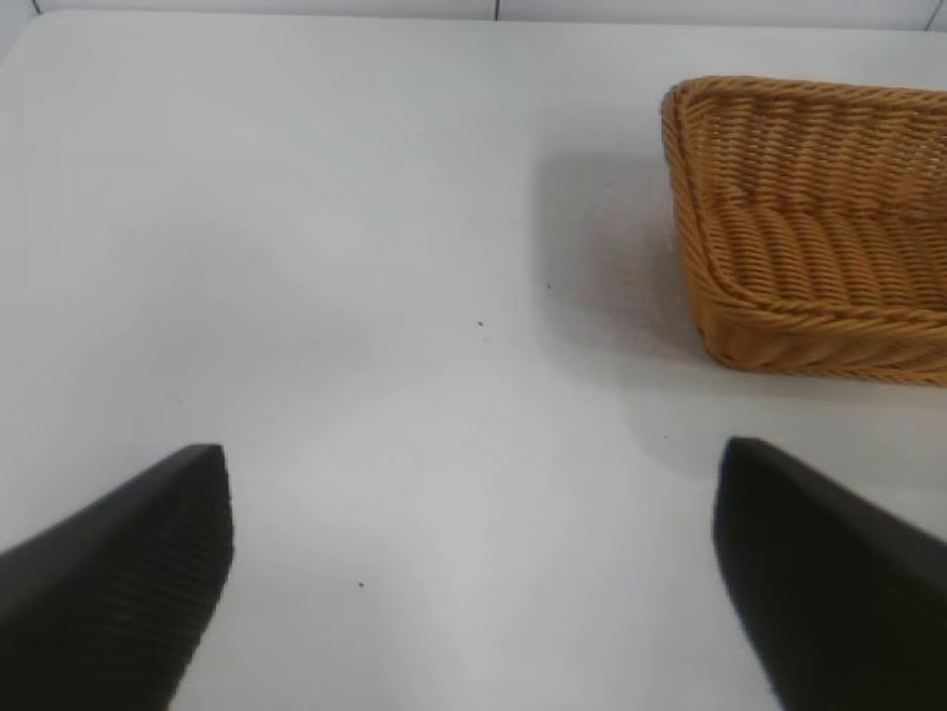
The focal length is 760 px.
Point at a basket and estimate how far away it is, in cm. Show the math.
Location: (810, 184)
Edge pixels: (804, 82), (804, 372)
Size in pixels = 372 − 82 = 290 px
True size ≈ 17.8 cm
Distance = focal length × true size / size in pixels = 760 × 17.8 / 290 = 46.6 cm
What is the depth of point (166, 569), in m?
0.10
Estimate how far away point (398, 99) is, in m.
0.58
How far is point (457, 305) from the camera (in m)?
0.47
